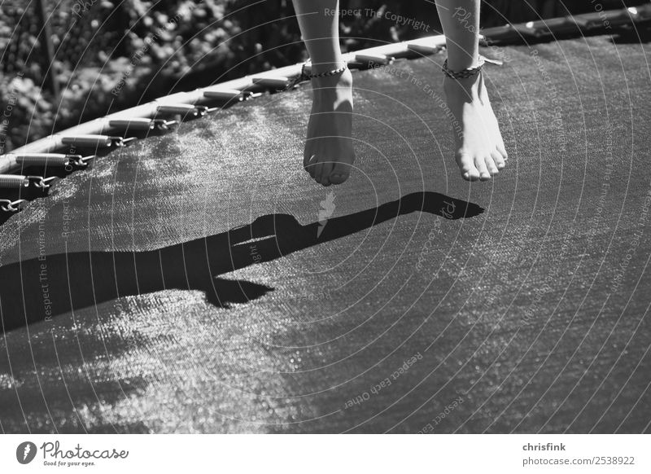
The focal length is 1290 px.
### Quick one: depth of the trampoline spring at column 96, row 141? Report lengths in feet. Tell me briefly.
Depth: 8.6 ft.

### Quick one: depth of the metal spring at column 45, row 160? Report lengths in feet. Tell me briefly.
Depth: 8.3 ft.

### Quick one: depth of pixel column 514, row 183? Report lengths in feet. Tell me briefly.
Depth: 7.7 ft.

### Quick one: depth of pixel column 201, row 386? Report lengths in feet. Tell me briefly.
Depth: 6.2 ft.

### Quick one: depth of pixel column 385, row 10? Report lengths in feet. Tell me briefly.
Depth: 11.7 ft.

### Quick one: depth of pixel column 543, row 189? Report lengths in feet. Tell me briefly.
Depth: 7.6 ft.

